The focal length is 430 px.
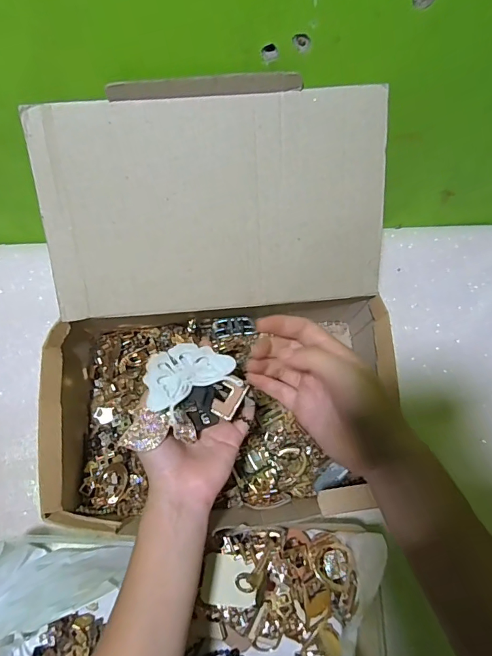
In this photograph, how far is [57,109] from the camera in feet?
1.200

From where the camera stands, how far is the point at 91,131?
14.73 inches

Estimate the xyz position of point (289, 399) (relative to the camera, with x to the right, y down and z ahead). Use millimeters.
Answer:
(34, 56, 343)

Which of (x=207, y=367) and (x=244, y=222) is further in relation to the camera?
(x=244, y=222)

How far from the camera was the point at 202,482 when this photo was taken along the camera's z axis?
346 millimetres

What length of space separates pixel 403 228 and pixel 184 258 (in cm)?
31.9

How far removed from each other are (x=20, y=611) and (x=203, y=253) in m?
0.343

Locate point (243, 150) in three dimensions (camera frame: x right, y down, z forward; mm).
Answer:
(-2, -159, 388)

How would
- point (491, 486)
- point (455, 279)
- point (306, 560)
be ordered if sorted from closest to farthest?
1. point (306, 560)
2. point (491, 486)
3. point (455, 279)

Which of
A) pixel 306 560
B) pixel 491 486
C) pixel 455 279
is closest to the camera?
pixel 306 560

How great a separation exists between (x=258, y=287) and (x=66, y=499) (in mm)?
270

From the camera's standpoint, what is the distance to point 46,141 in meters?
0.375

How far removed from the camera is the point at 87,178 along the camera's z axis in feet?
1.275

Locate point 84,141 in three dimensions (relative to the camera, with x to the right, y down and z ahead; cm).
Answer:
(-14.0, -16.2, 37.7)

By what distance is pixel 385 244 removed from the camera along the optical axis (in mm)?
572

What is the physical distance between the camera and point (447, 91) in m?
0.398

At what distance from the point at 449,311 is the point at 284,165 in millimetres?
297

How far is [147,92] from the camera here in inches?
14.07

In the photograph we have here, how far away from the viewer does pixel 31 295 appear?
55.0 centimetres

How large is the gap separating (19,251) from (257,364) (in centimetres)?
40.9

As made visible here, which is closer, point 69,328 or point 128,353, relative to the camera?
point 69,328

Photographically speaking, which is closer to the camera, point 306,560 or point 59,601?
point 59,601

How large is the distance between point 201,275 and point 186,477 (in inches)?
7.43
